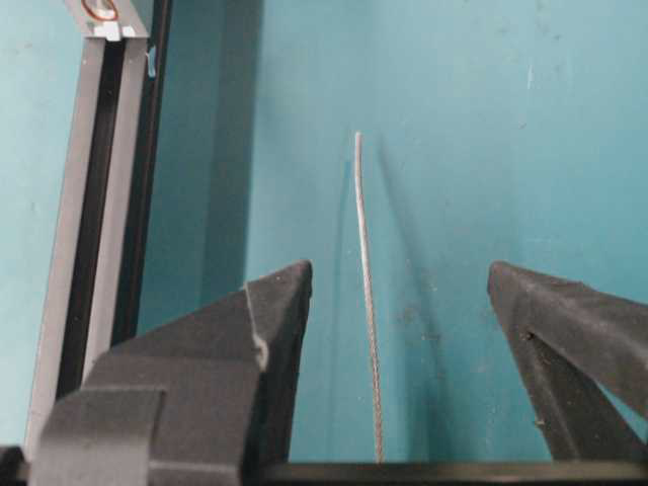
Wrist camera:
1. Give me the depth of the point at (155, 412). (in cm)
Approximately 7.3 centimetres.
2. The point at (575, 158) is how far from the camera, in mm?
Approximately 221 millimetres.
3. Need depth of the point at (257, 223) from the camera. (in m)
Approximately 0.218 metres.
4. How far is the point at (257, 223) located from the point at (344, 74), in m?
Approximately 0.062 metres.
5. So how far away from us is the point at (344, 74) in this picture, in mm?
Approximately 232 millimetres.
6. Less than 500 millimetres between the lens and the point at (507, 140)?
Yes.
